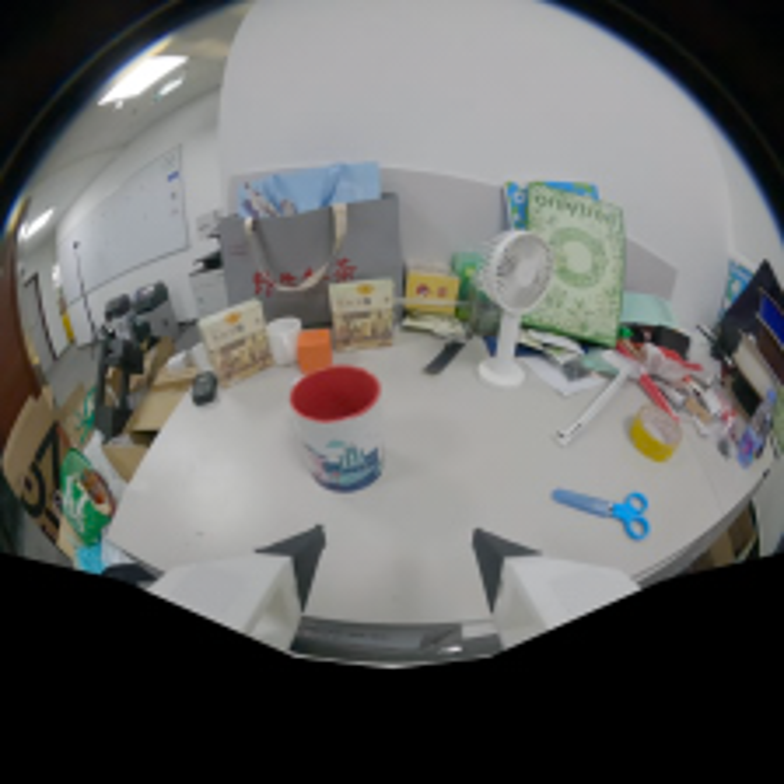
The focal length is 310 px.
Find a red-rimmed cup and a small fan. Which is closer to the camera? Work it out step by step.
Red-rimmed cup: pixel (337, 428), depth ≈ 23.8 cm
Small fan: pixel (509, 302), depth ≈ 34.9 cm
Depths: 23.8 < 34.9
Answer: red-rimmed cup
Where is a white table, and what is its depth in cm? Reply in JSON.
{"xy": [211, 474], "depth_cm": 30.1}
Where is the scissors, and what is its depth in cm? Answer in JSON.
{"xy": [607, 509], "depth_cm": 23.7}
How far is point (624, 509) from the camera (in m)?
0.23
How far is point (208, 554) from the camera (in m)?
0.22
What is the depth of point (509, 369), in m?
0.41
